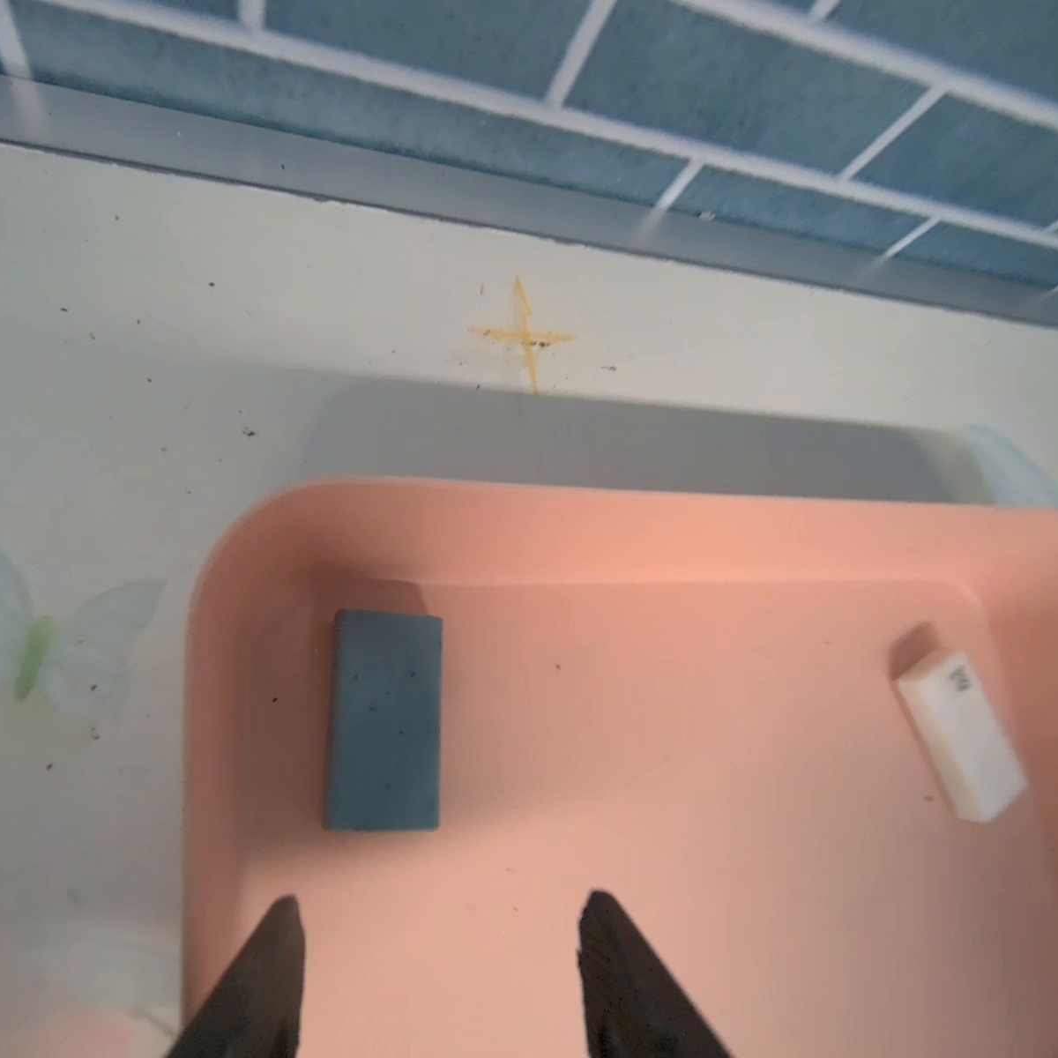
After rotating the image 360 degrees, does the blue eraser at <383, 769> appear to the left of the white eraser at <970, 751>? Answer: Yes
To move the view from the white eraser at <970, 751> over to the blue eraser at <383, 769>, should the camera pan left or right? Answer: Left
